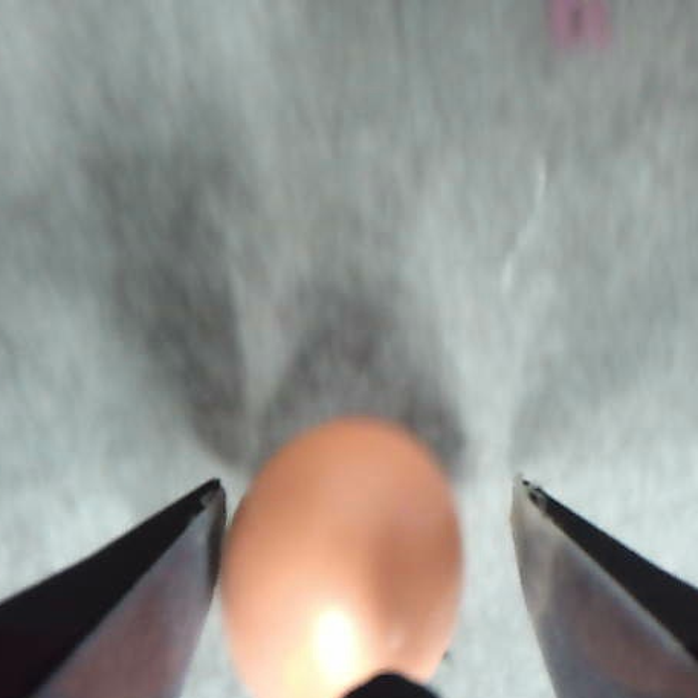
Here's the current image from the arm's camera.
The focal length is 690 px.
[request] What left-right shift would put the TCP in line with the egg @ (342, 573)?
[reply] 0.6 cm to the left.
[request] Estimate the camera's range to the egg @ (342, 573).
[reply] 9.2 cm.
